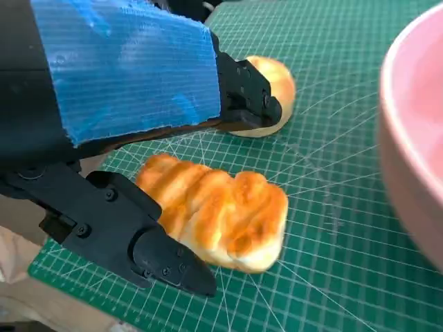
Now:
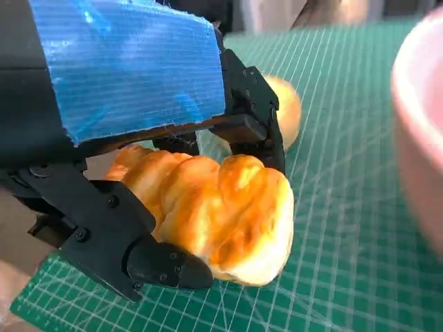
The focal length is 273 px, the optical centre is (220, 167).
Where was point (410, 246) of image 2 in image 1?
[384, 222]
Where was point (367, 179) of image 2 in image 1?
[353, 160]
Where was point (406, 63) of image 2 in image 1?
[394, 63]
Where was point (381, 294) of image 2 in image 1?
[355, 263]
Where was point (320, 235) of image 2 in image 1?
[307, 212]
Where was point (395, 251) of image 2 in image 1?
[371, 226]
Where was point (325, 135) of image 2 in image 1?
[317, 115]
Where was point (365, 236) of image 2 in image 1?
[346, 212]
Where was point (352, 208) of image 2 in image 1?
[337, 187]
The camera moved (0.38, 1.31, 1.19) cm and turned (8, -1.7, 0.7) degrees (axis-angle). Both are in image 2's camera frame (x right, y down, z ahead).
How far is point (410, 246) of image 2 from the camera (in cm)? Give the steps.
Same point in image 1: (384, 222)
Lens distortion: small
Without the rotation = (384, 222) rotated by (-8, 1.7, -0.7) degrees = (403, 262)
Disparity in y = 262 - 246 = 16 px
Pixels from centre = 262 - 167 = 95 px
Depth = (focal length × move down - pixels from centre × move ahead) / disparity = (273 × 1.31 - 95 × 1.19) / 16 = (357.63 - 113.05) / 16 = 244.58 / 16 = 15.3 cm
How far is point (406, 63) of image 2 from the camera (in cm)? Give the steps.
Same point in image 1: (394, 63)
Lens distortion: small
Without the rotation = (394, 63) rotated by (-8, 1.7, -0.7) degrees = (397, 101)
Disparity in y = 101 - 63 = 38 px
Pixels from centre = 101 - 167 = -66 px
Depth = (focal length × move down - pixels from centre × move ahead) / disparity = (273 × 1.31 - (-66) × 1.19) / 38 = (357.63 - (-78.54)) / 38 = 436.17 / 38 = 11.5 cm
